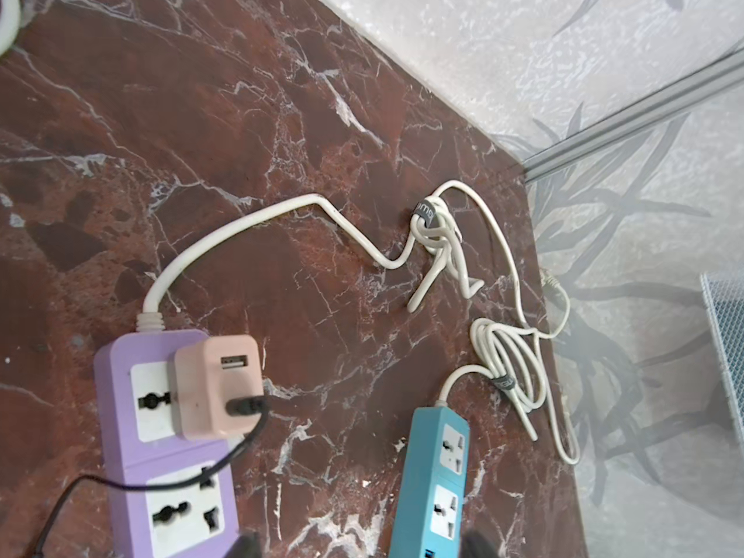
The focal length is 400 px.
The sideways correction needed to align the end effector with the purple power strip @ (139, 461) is 10.0 cm left.
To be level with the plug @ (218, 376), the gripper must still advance 7.6 cm.
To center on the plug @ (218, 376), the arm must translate left.
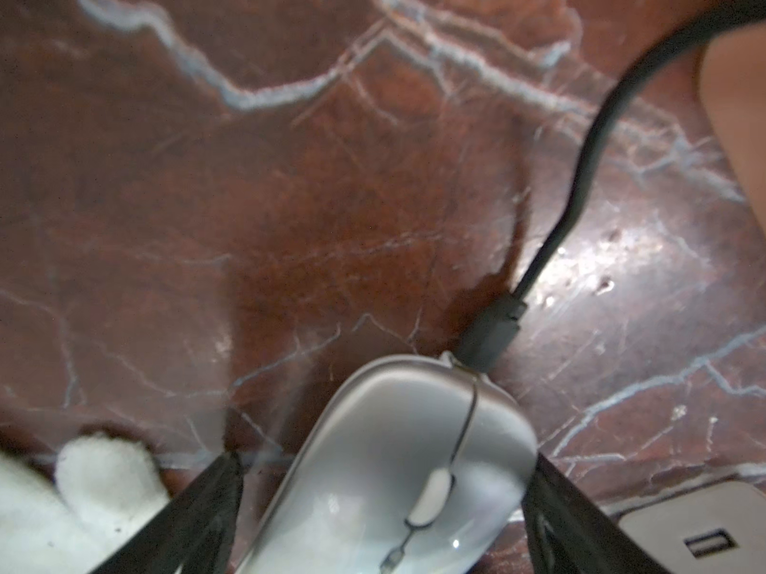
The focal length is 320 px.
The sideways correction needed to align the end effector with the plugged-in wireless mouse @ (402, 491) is 0.5 cm right.
